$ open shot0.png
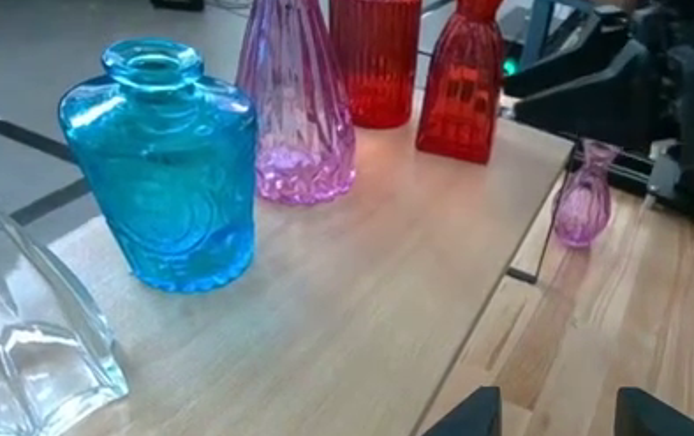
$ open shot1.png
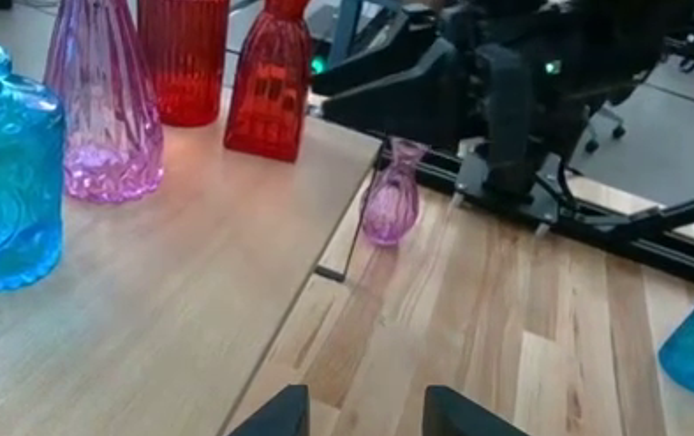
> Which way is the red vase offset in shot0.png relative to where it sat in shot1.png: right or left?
right
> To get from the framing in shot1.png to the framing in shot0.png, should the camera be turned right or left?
left
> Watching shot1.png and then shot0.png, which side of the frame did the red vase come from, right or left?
left
